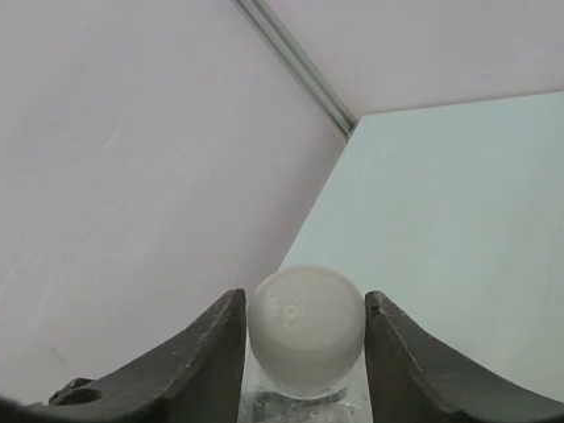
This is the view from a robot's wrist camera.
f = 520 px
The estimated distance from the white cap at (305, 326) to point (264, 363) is 15 mm.
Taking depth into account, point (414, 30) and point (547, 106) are 215 mm apart.
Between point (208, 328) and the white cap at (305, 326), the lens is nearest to point (208, 328).
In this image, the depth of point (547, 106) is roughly 700 mm.
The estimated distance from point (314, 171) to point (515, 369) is 548 mm.
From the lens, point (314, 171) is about 972 mm away.
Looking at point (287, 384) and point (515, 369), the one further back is point (515, 369).
